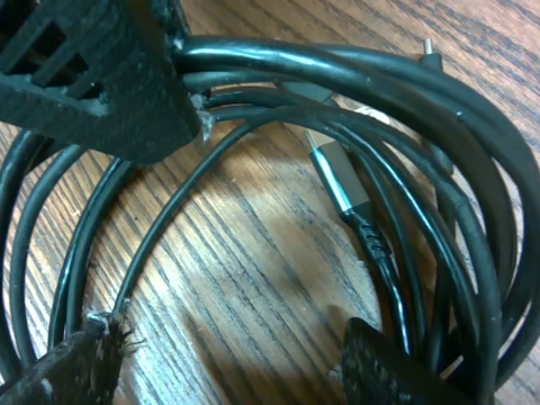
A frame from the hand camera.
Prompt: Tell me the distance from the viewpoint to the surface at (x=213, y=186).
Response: 12.1 cm

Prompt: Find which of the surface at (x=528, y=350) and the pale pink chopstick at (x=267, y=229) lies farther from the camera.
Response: no pale pink chopstick visible

